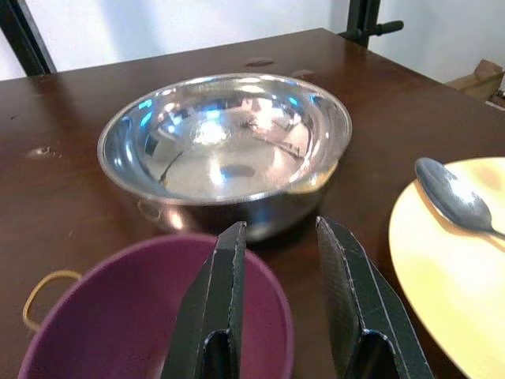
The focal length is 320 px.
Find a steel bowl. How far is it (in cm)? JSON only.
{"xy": [225, 151], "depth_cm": 29.6}
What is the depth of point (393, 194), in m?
0.269
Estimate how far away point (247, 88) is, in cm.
29.3
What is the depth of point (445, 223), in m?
0.232
